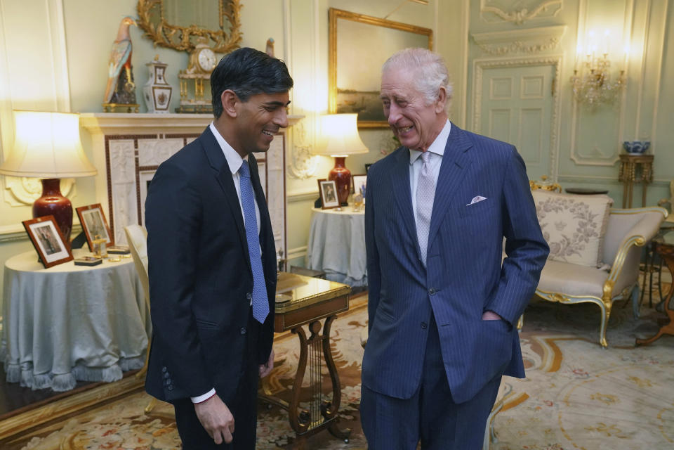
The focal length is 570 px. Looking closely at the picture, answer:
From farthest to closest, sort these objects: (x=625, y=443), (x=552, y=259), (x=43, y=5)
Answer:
(x=552, y=259) > (x=43, y=5) > (x=625, y=443)

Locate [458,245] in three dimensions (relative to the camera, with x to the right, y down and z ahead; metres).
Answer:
(0.31, 0.05, 1.48)

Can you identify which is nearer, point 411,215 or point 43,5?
point 411,215

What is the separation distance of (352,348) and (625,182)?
4.34 m

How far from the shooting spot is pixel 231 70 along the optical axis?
1437mm

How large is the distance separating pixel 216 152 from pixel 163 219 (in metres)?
0.24

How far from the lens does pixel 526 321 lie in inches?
184

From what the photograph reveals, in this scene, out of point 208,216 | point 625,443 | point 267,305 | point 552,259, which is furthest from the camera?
point 552,259

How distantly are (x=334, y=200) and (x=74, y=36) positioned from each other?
2.86 metres

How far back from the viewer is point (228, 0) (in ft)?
16.1

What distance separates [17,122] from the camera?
3.46 meters

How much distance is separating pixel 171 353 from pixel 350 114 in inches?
182

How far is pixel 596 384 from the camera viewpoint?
3.48m

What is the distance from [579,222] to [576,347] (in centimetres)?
100

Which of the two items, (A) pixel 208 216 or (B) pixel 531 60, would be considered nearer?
(A) pixel 208 216

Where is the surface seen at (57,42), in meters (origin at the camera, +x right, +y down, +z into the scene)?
(-1.89, -1.24, 3.86)

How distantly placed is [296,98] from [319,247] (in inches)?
60.3

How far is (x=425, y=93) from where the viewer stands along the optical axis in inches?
57.8

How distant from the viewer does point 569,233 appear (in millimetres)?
4520

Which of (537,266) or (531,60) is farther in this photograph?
(531,60)

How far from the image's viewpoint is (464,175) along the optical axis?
151 centimetres

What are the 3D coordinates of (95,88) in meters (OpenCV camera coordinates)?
(-1.75, -0.99, 4.11)

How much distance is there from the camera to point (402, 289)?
154 centimetres
